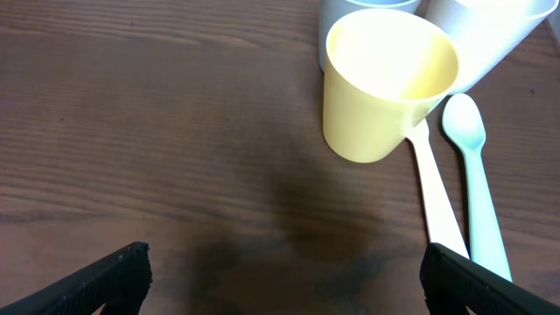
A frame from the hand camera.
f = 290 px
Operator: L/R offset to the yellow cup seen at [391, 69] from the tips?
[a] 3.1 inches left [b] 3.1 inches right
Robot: b
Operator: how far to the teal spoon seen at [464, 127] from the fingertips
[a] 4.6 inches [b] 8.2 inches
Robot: b
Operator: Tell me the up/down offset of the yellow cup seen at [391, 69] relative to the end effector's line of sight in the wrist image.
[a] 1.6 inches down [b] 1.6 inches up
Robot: b
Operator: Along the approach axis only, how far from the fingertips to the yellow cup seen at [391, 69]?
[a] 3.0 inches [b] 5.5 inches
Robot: b
